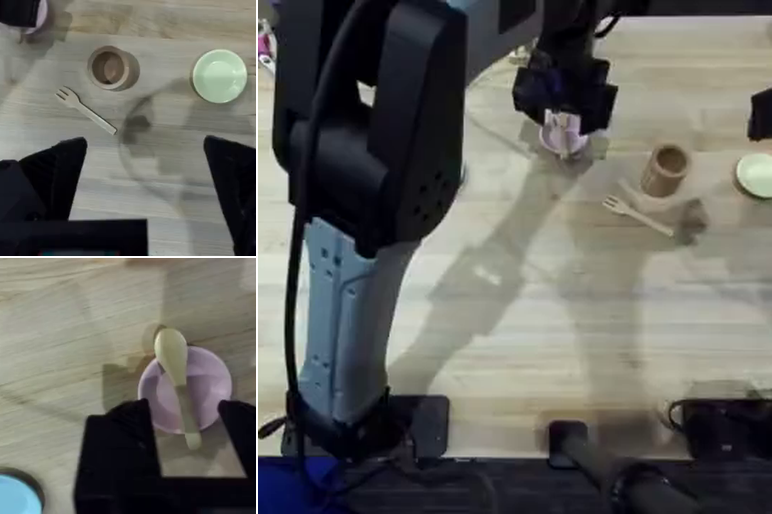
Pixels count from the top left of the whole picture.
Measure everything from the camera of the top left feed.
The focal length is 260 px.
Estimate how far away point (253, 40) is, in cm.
39.2
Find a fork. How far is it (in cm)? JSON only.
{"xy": [85, 111], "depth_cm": 41.2}
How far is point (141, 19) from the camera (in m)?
0.40
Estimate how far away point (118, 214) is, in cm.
42.8
